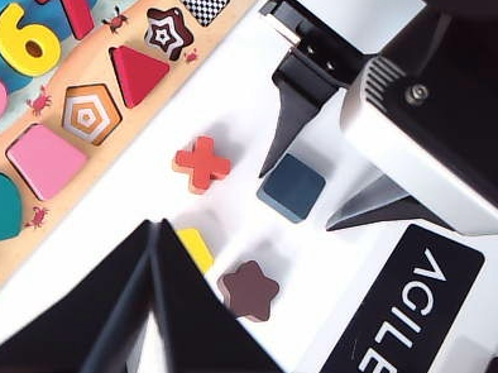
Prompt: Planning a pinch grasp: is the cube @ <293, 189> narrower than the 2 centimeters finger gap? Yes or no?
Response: no

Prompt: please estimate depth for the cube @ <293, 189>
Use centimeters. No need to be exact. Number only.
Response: 33

